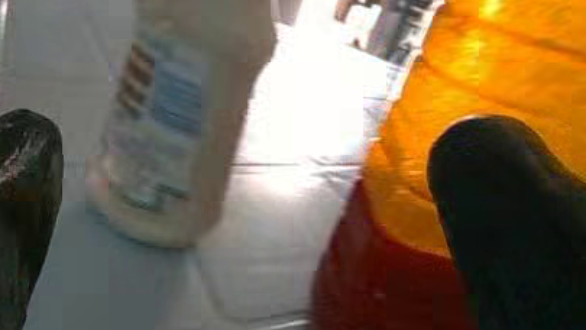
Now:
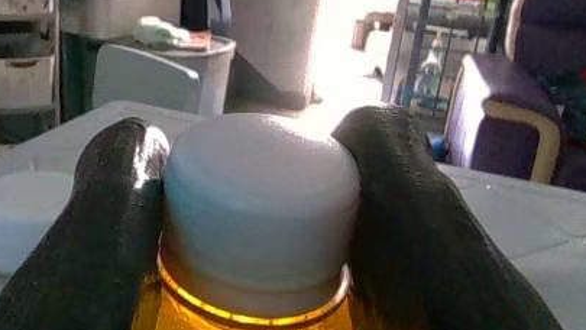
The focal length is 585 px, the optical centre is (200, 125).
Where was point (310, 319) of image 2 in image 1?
moved
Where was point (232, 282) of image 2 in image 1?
moved
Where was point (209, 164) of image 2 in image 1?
moved
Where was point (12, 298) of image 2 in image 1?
on the gripper
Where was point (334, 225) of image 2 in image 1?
on the gripper
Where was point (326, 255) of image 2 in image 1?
on the gripper
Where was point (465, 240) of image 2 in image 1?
on the gripper
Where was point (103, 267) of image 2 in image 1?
on the gripper
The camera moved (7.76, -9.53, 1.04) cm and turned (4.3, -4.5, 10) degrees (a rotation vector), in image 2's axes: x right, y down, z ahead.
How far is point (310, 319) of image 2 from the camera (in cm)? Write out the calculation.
In image 1: it moved, so can't triangulate
Depth by eye ≈ 8.1 cm
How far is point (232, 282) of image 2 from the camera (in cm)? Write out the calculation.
In image 1: it moved, so can't triangulate
Depth by eye ≈ 7.8 cm
